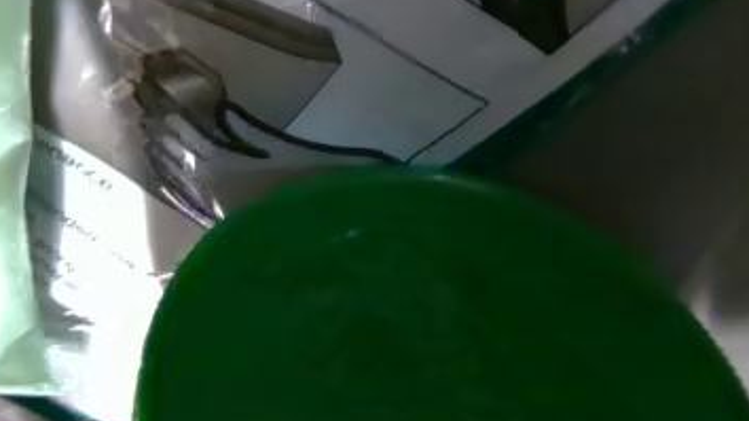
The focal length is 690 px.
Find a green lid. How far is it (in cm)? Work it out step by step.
Location: (447, 419)
Endpoints: (140, 383), (737, 383)
Size in pixels = 737 - 140 = 597 px
Real size ≈ 6.0 cm
Distance = focal length × real size / size in pixels = 690 × 6.0 / 597 = 6.9 cm
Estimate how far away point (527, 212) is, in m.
0.079
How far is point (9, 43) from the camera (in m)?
0.066
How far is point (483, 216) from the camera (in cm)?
7.8
